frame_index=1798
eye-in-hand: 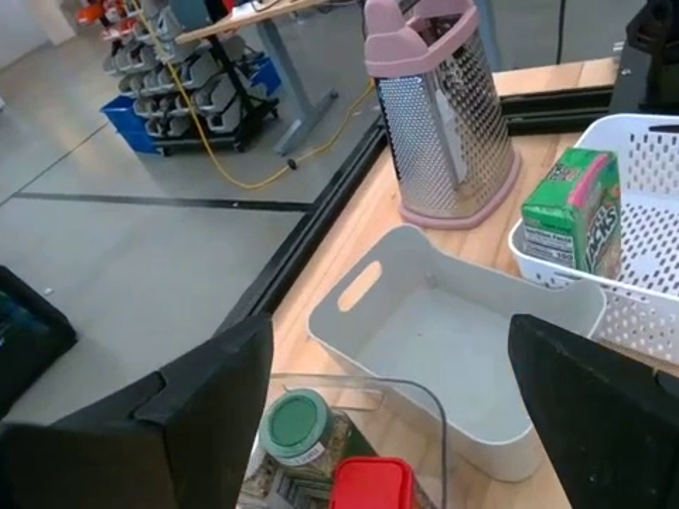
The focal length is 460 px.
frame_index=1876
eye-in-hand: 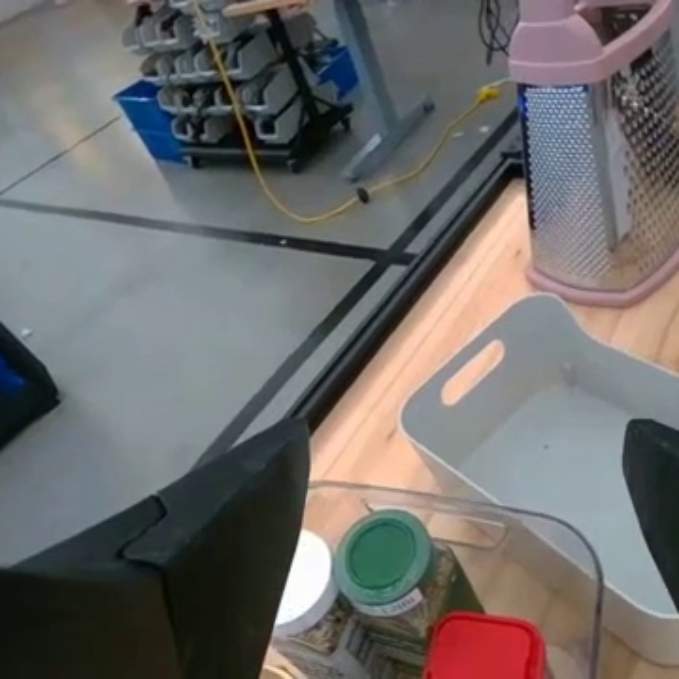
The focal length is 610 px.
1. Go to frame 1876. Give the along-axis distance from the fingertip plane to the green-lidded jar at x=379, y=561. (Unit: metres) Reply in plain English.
Around 0.120 m forward.
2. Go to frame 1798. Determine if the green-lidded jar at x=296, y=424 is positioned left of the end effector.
yes
